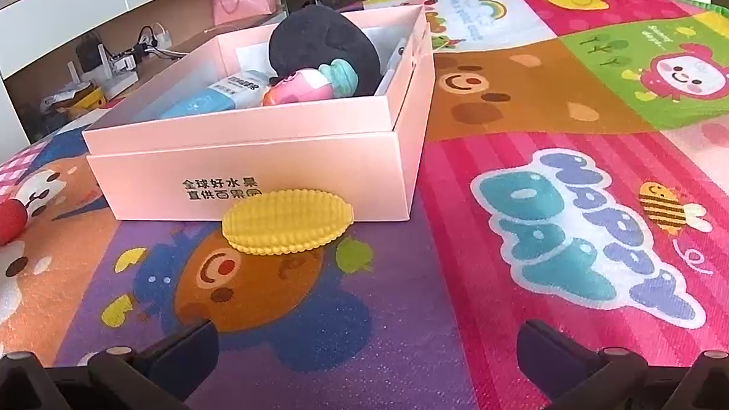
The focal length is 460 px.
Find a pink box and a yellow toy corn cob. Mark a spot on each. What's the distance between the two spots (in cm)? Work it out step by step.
Pink box: at (261, 161), depth ≈ 22.0 cm
Yellow toy corn cob: at (289, 222), depth ≈ 21.1 cm
Gap across the image ≈ 3.4 cm
Depth gap = 22.0 − 21.1 = 0.9 cm
Distance = √(gap across the image² + depth gap²) = √(3.4² + 0.9²) = 3.5 cm
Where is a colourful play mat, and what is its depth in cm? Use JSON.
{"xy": [575, 229], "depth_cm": 20.4}
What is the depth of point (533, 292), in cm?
17.6
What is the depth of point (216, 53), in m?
0.377
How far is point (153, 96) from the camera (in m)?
0.300
